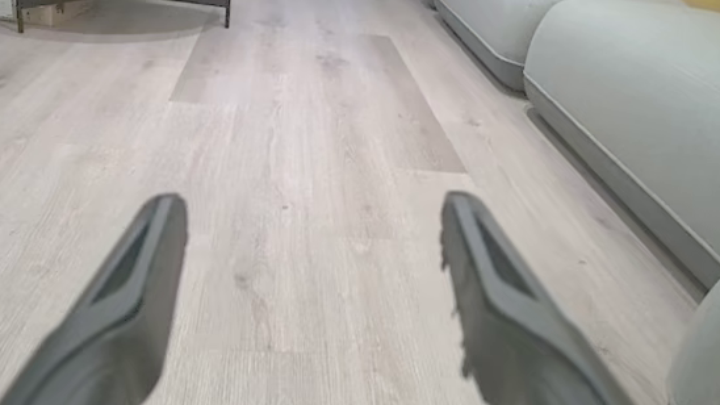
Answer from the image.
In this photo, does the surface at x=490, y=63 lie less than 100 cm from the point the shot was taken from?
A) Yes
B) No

B)

